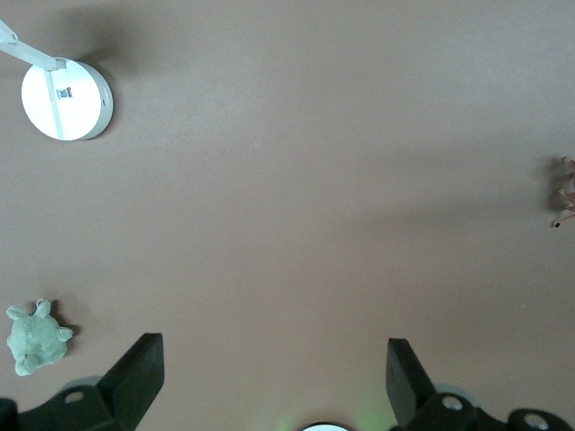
From the viewpoint of this photo, pixel (357, 2) is 54.1cm away.
A string stretched from pixel (293, 361) to pixel (517, 369) would measure 39.8cm.
The straight-line distance between pixel (420, 313) and pixel (357, 2) is 50.2cm.
